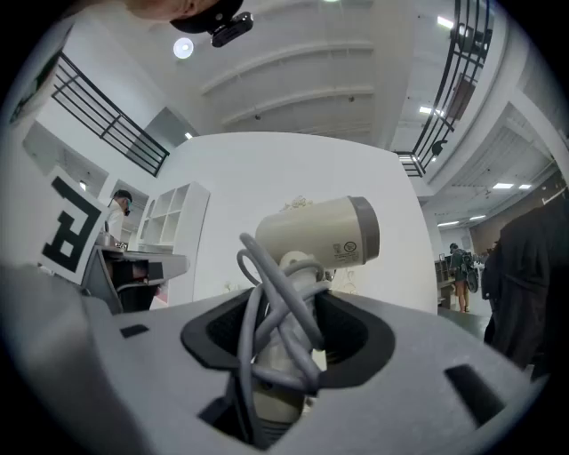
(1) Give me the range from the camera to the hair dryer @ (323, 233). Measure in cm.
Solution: The hair dryer @ (323, 233) sits about 11.7 cm away.
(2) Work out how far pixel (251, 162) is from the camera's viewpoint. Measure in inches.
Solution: The depth is 52.0 in.
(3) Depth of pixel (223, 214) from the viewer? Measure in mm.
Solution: Depth: 1162 mm.
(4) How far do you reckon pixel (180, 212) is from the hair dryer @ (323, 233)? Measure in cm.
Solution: Close to 131.4 cm.
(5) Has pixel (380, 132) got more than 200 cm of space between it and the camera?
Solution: Yes
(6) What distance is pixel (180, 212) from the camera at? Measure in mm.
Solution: 1007 mm, roughly.
